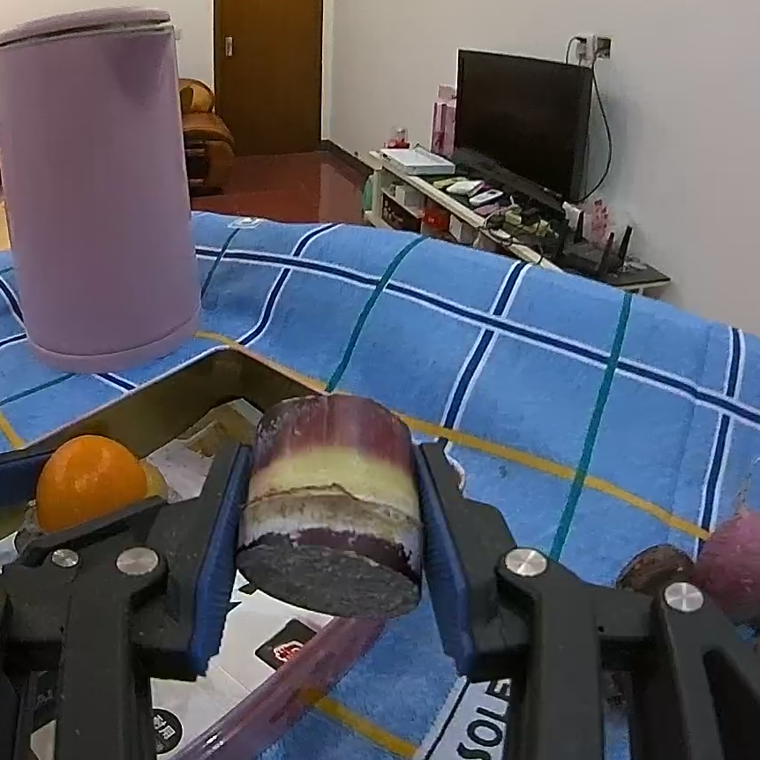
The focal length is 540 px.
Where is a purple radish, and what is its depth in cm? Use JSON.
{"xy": [746, 559], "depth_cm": 15.6}
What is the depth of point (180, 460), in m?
0.267
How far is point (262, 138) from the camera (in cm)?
428.2
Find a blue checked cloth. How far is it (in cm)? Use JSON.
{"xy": [585, 347], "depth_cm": 29.4}
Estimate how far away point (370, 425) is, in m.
0.105
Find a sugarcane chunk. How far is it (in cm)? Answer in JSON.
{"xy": [334, 506], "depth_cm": 9.0}
